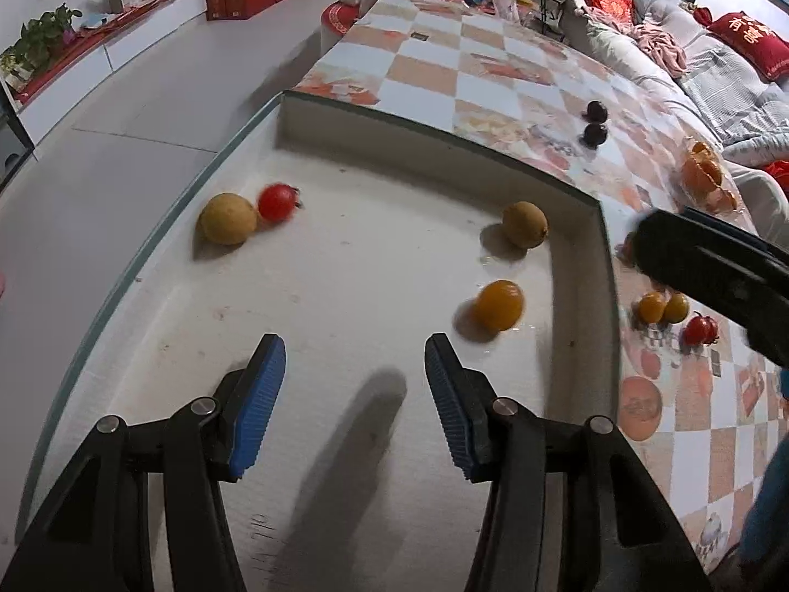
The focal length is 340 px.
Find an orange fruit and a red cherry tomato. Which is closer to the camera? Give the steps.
Orange fruit: pixel (498, 306), depth ≈ 13.8 cm
Red cherry tomato: pixel (276, 203), depth ≈ 16.2 cm
Comparison: 13.8 < 16.2
Closer: orange fruit
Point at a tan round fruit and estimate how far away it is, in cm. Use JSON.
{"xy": [228, 220], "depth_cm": 14.9}
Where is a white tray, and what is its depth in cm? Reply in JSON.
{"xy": [356, 497], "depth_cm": 10.5}
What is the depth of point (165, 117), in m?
1.075
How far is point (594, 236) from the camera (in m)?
0.162
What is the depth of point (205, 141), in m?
1.014
